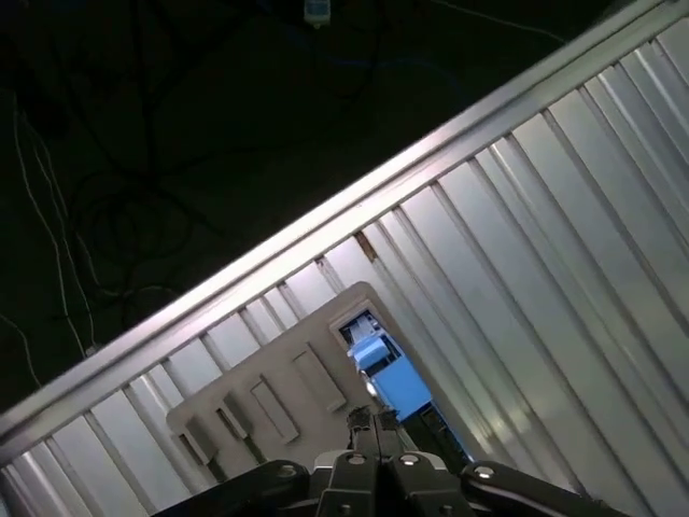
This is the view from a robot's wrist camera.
nearer the camera? the disk at pixel (390, 379) or the grey holder at pixel (269, 393)
a. the grey holder
b. the disk
-> b
The surface at (564, 210) vs the surface at (224, 130): is the first one nearer the camera?
a. No
b. Yes
-> b
I'd like to know the distance between the disk at pixel (390, 379) and the grey holder at pixel (269, 393).
a. 7 inches
b. 10 inches
-> a
what depth is the surface at (51, 240) at
a. 26 inches
b. 46 inches
-> b
From the camera, how far is the surface at (322, 52)?
a. 33 inches
b. 46 inches
-> b
Estimate, in the real 3D scene, the distance from the surface at (224, 130) to the surface at (564, 210).
a. 84 inches
b. 9 inches
c. 19 inches
d. 39 inches
-> d
What's the camera depth reading for the surface at (688, 331)?
a. 15 inches
b. 29 inches
c. 57 inches
d. 111 inches
-> a
